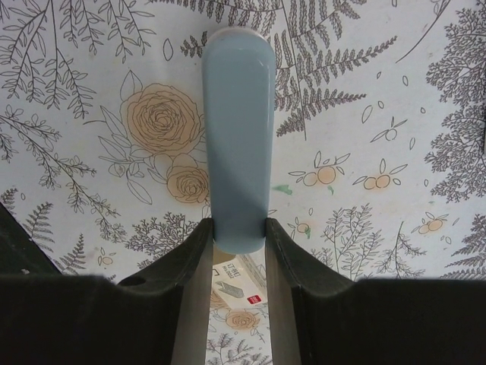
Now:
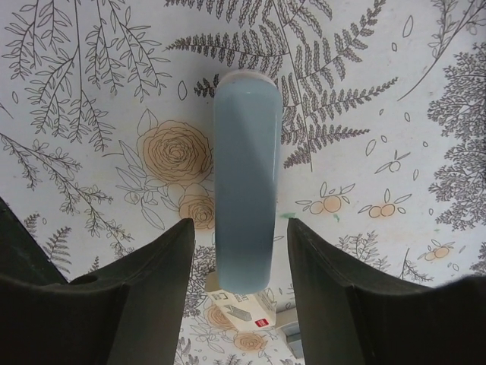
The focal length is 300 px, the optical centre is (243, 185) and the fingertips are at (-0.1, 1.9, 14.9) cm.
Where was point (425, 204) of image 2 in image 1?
[421, 174]
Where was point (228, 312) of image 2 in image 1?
[220, 290]
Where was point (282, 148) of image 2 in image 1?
[275, 115]
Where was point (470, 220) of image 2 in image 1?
[464, 192]
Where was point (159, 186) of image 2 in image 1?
[146, 157]
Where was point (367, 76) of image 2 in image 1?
[365, 35]
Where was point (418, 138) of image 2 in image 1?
[416, 103]
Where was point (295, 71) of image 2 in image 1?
[289, 28]
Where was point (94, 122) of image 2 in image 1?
[72, 86]
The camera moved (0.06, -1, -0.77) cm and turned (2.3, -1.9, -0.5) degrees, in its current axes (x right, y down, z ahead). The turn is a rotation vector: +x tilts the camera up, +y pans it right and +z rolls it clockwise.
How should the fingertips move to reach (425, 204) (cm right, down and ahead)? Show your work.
Same point in image 1: (421, 174)
Lens distortion: small
With the camera's turn undone = (421, 174) rotated by (-2.3, 1.9, 0.5) degrees = (435, 188)
Parallax in y = 188 - 204 = -16 px
Pixels from centre = 188 - 185 = 3 px
Depth = (focal length * move down - pixels from centre * move ahead) / parallax = (300 * (-1) - 3 * (-0.77)) / (-16) = (-300 - (-2.31)) / (-16) = -297.69 / (-16) = 18.6 cm
Right of the camera ~ 11.5 cm
Down from the camera ~ 1.2 cm
From the fingertips = (right, down, depth) - fingertips = (11.5, 1.2, 18.6) - (-0.1, 1.9, 14.9) = (11.6, -0.7, 3.7) cm
Between the fingers? no
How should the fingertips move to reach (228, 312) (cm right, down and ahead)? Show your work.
Same point in image 1: (220, 290)
Lens distortion: small
With the camera's turn undone = (220, 290) rotated by (-2.3, 1.9, 0.5) degrees = (229, 303)
Parallax in y = 303 - 312 = -9 px, too small to triangulate
Depth by eye ~ 21.3 cm
Right of the camera = (x - centre x) * depth / focal length = (228 - 243) * 21.3 / 300 = -1.1 cm
Down from the camera = (y - centre y) * depth / focal length = (312 - 185) * 21.3 / 300 = 9.0 cm
From the fingertips = (right, down, depth) - fingertips = (-1.1, 9.0, 21.3) - (-0.1, 1.9, 14.9) = (-1.0, 7.1, 6.4) cm
Between the fingers? no
